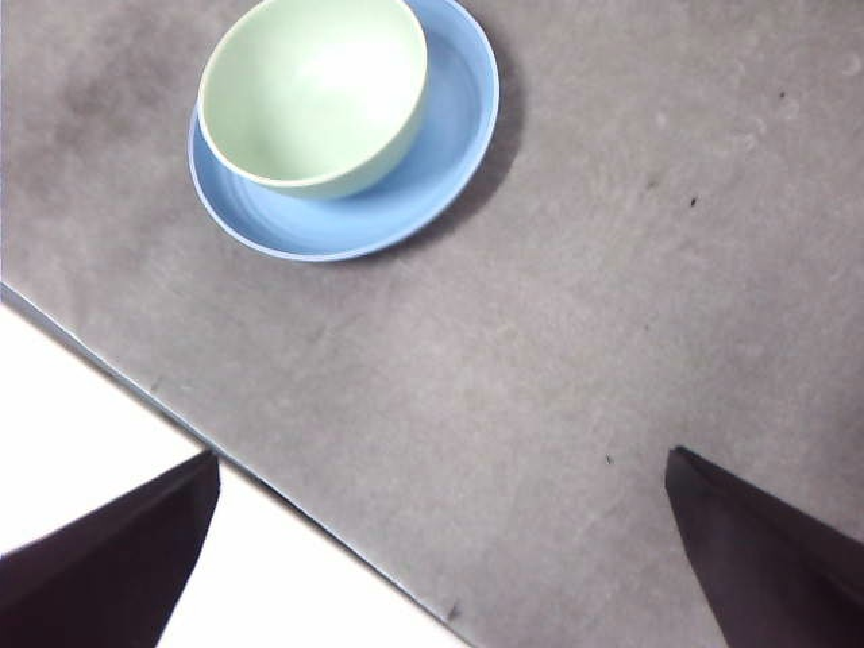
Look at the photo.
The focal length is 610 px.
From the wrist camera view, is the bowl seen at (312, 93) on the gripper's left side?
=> yes
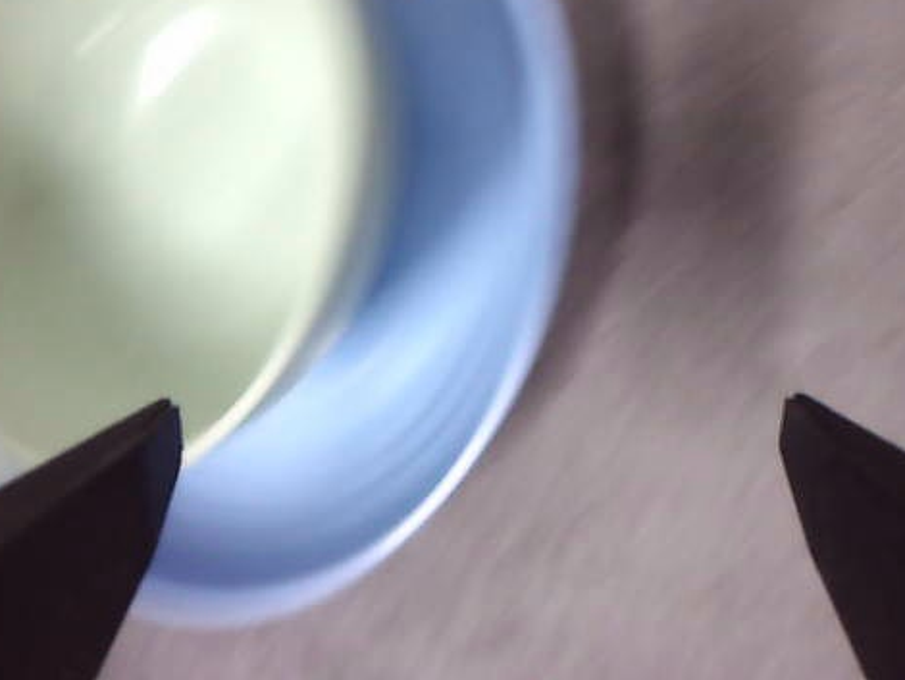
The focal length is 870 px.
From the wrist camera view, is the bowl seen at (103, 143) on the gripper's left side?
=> yes
